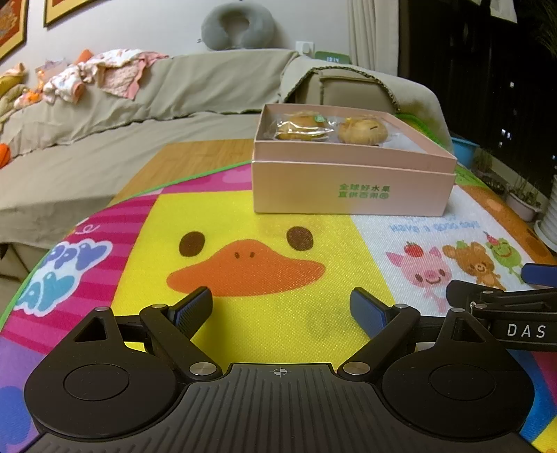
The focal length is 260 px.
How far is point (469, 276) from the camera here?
0.542 feet

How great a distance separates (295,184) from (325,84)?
0.291m

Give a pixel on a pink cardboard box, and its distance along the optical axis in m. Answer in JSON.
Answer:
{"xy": [352, 188], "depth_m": 0.212}

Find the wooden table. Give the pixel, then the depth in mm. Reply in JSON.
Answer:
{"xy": [195, 156], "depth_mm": 366}

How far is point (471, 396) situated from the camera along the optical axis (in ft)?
0.130

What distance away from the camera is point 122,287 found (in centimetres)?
15.3

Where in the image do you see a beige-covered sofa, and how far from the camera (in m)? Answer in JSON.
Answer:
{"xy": [139, 115], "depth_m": 0.890}

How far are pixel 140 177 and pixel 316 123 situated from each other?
0.790ft

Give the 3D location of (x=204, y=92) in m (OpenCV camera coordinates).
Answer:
(-0.292, -0.532, 0.874)

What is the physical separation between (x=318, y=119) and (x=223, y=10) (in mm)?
1016

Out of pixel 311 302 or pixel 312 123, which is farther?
pixel 312 123

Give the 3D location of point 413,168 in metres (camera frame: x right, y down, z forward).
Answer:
(0.117, -0.054, 0.203)

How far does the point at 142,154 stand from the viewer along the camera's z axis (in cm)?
56.2

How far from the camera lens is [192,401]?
0.151 ft

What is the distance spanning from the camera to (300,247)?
0.195 metres

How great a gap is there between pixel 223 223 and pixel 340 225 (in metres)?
0.100

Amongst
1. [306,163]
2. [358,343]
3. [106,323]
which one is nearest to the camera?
[106,323]

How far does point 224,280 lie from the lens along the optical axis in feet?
0.547

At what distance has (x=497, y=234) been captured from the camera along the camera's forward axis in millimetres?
207

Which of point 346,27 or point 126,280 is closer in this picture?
point 126,280
